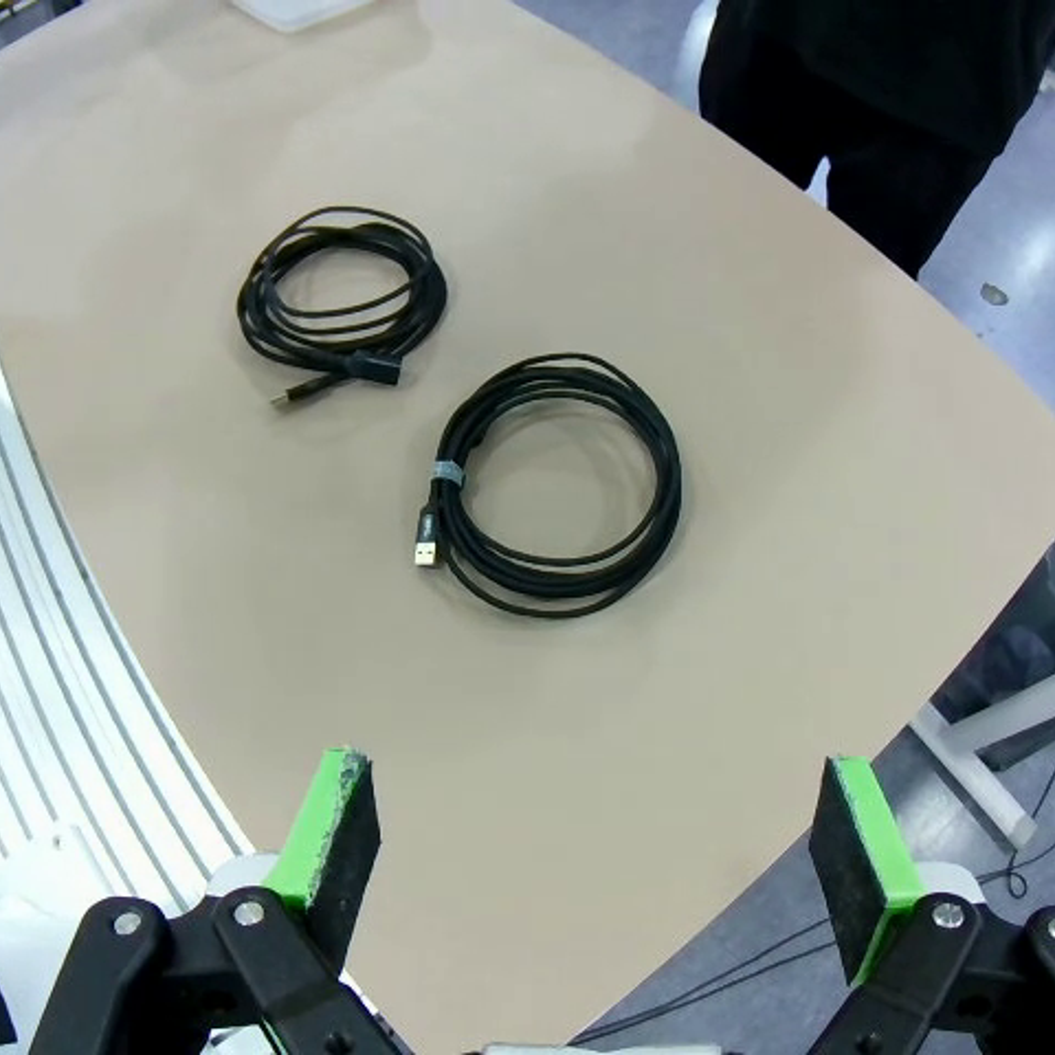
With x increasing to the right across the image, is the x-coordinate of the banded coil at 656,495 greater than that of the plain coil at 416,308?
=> yes
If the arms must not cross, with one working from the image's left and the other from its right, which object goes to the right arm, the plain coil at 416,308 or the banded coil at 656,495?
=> the banded coil
